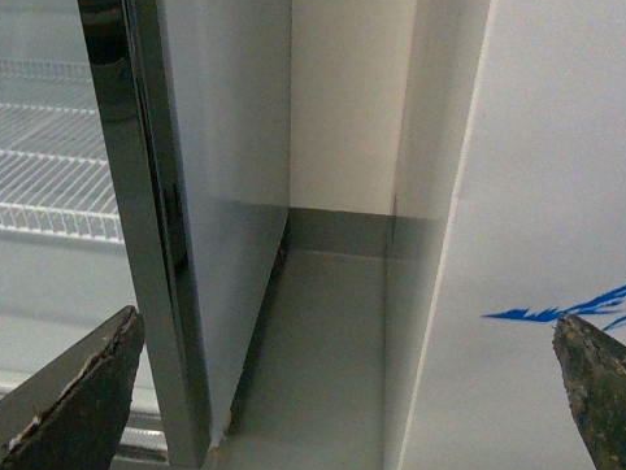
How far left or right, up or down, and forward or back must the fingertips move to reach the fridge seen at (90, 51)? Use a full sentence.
You'd move 13.4 cm to the left, 0.3 cm up and 23.8 cm forward.

